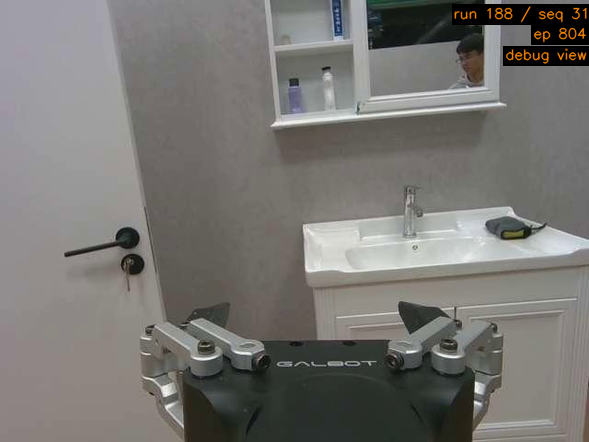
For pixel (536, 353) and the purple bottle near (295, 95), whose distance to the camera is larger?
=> the purple bottle near (295, 95)
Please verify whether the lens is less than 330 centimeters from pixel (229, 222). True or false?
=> true
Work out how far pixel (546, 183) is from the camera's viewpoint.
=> 139.0 centimeters
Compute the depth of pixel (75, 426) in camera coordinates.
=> 92.0 centimeters
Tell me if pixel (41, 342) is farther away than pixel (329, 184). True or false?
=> false
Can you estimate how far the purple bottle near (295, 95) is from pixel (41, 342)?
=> 102.8 centimeters
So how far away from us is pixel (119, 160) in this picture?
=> 82.5 centimeters
